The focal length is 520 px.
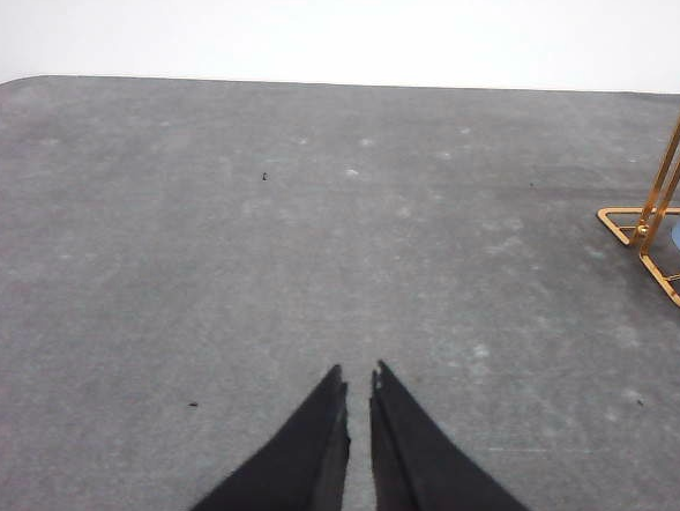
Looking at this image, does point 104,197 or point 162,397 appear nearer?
point 162,397

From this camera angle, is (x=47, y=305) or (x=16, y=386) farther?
(x=47, y=305)

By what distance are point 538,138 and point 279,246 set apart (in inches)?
13.38

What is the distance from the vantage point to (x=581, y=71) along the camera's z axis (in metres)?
0.684

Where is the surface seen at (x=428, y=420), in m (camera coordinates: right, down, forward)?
(0.017, 0.031, 0.098)

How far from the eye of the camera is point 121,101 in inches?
24.40

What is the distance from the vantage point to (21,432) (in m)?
0.241

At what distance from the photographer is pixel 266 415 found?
0.250 metres

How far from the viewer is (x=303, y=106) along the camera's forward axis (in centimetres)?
62.6

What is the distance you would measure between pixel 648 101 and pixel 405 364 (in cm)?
59.8

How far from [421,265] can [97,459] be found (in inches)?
8.65

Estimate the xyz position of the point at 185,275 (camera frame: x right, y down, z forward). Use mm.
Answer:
(-99, 13, 341)

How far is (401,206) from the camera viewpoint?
1.397 feet

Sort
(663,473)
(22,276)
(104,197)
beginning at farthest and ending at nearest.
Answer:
(104,197)
(22,276)
(663,473)

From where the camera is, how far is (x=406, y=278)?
344 millimetres

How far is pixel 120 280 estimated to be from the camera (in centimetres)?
33.6

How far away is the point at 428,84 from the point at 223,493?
68.9 cm

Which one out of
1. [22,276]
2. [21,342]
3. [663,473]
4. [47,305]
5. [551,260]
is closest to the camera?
[663,473]

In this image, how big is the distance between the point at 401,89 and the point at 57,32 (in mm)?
438

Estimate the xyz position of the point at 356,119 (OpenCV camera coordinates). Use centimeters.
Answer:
(1.8, -15.3, 59.1)

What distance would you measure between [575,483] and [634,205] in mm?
295

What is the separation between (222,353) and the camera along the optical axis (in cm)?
28.5
